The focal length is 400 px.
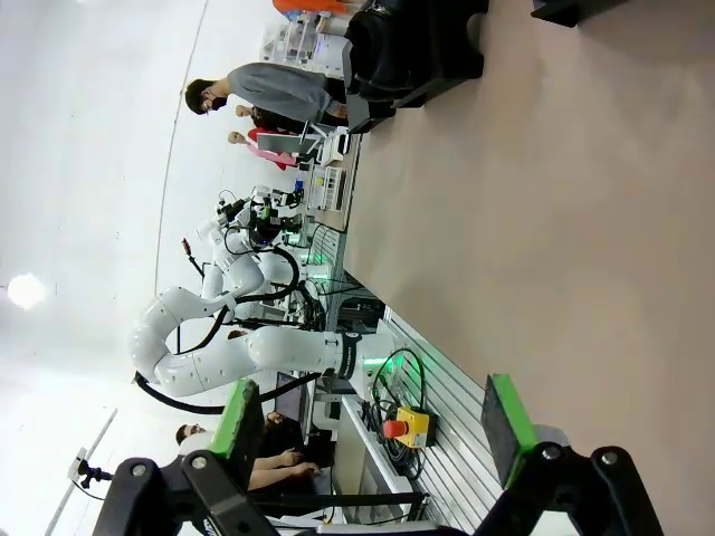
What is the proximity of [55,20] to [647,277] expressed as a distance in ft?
22.710

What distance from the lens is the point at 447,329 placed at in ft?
1.792

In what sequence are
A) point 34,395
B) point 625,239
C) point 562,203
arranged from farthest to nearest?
point 34,395
point 562,203
point 625,239

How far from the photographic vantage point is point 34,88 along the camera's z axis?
396.5 cm

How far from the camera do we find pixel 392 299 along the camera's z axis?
768 mm

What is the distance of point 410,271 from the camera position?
0.703m

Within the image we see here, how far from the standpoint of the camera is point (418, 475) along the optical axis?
839 mm

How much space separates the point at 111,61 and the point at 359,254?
5.378m

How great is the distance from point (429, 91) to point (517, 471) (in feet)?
2.095

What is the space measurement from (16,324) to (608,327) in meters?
6.874

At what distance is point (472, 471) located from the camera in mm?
646

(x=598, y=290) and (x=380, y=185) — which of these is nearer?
(x=598, y=290)

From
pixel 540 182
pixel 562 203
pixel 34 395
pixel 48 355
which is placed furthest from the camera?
pixel 48 355

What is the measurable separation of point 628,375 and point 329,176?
7.680 ft

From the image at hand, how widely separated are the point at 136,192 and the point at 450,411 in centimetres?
518.2

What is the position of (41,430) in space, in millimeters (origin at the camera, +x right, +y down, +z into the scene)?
(-3646, 1781, 3393)

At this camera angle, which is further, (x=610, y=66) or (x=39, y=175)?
(x=39, y=175)

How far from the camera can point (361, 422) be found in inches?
45.49

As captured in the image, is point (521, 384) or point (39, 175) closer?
point (521, 384)

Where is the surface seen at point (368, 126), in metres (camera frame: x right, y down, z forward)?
(0.027, -0.412, 1.066)

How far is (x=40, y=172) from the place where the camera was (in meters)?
4.275

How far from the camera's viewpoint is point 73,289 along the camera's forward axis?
470.7 centimetres

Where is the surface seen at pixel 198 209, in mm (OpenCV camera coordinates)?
(-2069, -863, 4921)
